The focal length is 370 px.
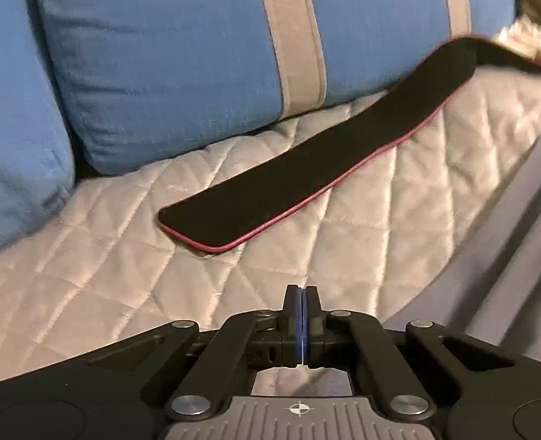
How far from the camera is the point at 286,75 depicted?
0.290 m

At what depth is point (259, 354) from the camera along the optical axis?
96 millimetres

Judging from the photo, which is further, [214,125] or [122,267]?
[214,125]

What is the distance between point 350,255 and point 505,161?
0.520 ft

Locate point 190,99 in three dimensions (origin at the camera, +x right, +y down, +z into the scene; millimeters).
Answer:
(-63, -92, 270)

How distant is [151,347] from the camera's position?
0.282 ft

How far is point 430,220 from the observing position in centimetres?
22.6

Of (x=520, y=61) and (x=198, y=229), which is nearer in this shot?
(x=198, y=229)

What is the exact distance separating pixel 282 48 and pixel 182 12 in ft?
0.285

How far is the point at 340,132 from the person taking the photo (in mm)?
283

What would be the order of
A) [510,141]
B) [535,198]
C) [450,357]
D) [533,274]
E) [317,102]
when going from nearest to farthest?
[450,357]
[533,274]
[535,198]
[510,141]
[317,102]

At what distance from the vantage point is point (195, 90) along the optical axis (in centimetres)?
26.8

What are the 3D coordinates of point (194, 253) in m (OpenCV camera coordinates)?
(-0.047, 0.021, 0.223)

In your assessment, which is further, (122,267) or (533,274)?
(122,267)

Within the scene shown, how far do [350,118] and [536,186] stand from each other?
0.159m

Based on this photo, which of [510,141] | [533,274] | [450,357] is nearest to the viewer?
[450,357]

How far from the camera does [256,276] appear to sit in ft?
0.688

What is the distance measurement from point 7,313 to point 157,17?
9.10 inches

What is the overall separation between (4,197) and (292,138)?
0.776ft

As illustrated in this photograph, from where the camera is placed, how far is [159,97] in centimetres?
26.0

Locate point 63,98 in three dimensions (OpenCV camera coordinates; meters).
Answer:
(-0.166, -0.094, 0.250)

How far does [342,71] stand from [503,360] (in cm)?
29.3

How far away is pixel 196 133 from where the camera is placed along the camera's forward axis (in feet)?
0.941
